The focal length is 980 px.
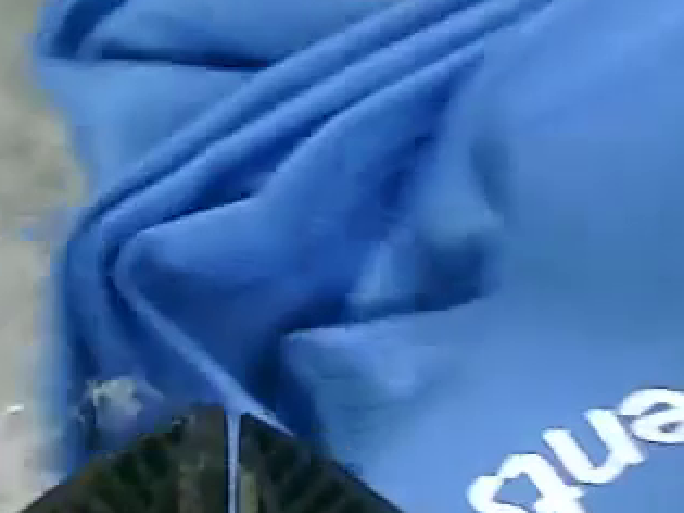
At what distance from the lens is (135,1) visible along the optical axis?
0.483 ft

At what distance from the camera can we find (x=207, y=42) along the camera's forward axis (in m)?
0.147

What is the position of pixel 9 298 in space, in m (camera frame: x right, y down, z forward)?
(-0.063, 0.008, 0.183)

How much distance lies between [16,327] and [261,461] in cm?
8.5

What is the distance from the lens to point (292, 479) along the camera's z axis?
11.7cm

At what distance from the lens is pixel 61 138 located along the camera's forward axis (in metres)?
0.168

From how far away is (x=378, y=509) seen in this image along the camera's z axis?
11.1 centimetres

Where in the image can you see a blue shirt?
(559, 190)

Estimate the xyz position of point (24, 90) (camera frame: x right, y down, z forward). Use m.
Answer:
(-0.054, -0.028, 0.165)

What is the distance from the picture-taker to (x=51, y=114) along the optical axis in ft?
0.546

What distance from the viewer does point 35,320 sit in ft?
0.608

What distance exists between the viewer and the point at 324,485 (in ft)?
0.379
